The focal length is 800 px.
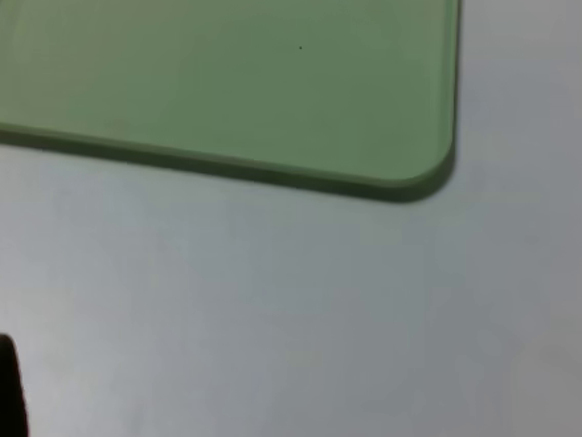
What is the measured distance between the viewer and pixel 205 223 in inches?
15.00

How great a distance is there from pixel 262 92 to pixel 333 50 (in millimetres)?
48

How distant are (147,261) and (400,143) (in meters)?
0.139

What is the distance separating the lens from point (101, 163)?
0.392 m

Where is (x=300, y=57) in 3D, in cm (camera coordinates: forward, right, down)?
(42.8, 0.5, -8.6)

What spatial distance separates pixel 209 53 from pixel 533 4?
7.42 inches

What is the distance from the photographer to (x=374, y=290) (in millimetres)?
371

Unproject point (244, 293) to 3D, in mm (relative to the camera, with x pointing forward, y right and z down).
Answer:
(366, -21, 34)

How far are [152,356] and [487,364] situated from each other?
5.73 inches

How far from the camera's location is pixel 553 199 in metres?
0.398

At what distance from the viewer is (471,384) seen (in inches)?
13.90

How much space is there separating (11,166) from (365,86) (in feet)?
0.598

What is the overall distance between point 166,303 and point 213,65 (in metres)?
0.134

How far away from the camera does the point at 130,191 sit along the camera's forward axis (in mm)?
386

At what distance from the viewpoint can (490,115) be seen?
0.419m

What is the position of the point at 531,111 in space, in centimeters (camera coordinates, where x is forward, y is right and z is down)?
(42.2, 12.6, -5.6)

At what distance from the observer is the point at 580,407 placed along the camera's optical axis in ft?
1.153

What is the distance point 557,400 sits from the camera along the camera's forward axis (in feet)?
1.155
